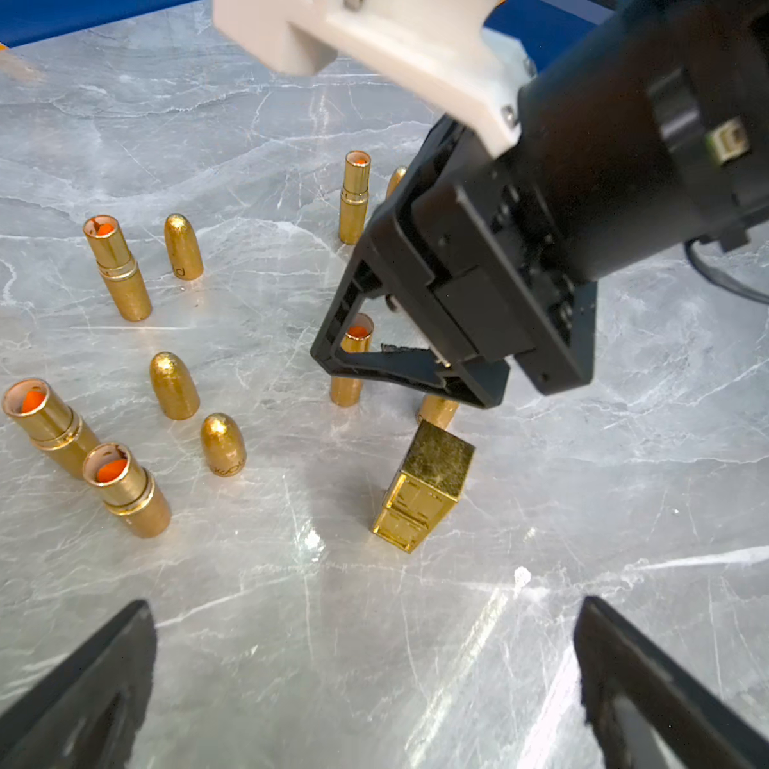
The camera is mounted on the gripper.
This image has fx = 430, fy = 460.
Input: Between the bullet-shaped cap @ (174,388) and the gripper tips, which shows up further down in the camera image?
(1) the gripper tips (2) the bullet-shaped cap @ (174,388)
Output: (1)
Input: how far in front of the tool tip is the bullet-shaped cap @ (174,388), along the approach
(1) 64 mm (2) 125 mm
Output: (2)
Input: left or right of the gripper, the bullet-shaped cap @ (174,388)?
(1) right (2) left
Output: (2)
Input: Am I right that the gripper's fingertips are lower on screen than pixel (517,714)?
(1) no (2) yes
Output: (1)
